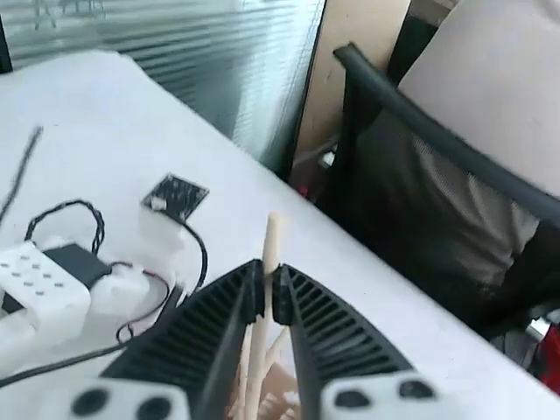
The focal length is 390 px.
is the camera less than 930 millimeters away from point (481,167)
yep
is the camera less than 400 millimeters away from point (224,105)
nope
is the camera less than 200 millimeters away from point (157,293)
nope
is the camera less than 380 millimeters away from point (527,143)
nope
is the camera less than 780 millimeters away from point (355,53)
yep
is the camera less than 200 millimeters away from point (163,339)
yep
